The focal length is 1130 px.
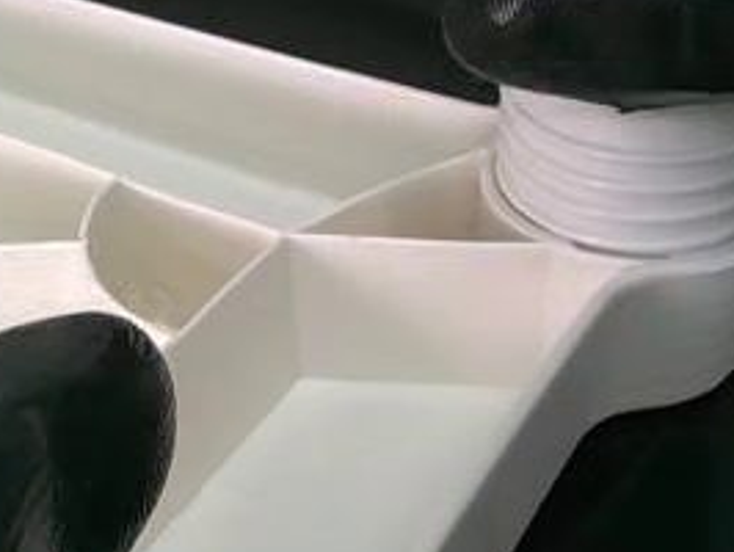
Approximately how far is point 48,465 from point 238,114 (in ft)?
0.550

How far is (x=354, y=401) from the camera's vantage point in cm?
18.9

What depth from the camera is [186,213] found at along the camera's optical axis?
0.190 metres

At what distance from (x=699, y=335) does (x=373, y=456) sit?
0.058 meters

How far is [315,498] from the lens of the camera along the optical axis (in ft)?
0.567

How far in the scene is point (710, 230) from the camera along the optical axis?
17.8 centimetres

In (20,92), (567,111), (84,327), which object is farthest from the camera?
(20,92)

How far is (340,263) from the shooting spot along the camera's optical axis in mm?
182

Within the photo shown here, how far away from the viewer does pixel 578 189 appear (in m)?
0.177

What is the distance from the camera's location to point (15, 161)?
0.212 metres

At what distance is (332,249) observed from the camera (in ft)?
0.594

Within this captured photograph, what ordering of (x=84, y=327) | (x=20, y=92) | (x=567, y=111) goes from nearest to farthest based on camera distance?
1. (x=84, y=327)
2. (x=567, y=111)
3. (x=20, y=92)

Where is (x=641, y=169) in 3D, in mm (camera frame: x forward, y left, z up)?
(171, -42, 16)

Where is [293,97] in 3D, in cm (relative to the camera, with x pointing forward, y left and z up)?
(22.7, 1.5, 3.6)

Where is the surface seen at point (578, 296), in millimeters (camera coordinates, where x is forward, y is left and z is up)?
(181, -34, -3)

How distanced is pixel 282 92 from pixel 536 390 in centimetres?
9.3

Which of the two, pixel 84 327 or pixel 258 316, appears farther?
pixel 258 316

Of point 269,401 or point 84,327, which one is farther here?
point 269,401

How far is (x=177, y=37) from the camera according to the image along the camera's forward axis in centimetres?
23.5

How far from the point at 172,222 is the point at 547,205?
0.206 feet

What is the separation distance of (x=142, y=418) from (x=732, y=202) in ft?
0.381
